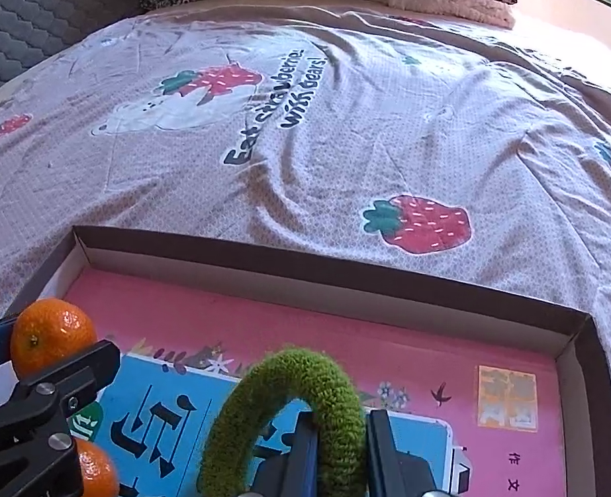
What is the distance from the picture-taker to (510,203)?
279 millimetres

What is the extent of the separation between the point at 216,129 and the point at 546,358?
301 mm

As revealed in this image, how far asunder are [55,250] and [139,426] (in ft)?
0.401

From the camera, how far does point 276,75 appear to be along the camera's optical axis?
1.363 feet

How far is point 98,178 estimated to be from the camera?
11.55 inches

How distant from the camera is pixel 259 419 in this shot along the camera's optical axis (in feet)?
0.365

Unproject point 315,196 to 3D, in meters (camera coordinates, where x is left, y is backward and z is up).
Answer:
(-0.006, -0.276, 0.036)

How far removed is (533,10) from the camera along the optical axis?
6.293ft

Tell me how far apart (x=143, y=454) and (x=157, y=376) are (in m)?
0.038

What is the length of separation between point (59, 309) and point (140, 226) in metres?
0.116

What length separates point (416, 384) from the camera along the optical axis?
176mm

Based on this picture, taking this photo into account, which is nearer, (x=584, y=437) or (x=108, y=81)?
(x=584, y=437)

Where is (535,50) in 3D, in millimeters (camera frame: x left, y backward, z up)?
(-418, -622, 401)

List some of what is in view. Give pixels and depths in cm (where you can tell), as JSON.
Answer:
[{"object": "box", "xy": [581, 360], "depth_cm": 15.9}, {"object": "fuzzy green ring", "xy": [293, 446]}]

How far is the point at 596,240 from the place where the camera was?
0.255 m

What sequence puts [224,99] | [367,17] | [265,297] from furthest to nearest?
[367,17] > [224,99] > [265,297]

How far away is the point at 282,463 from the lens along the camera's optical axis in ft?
0.272
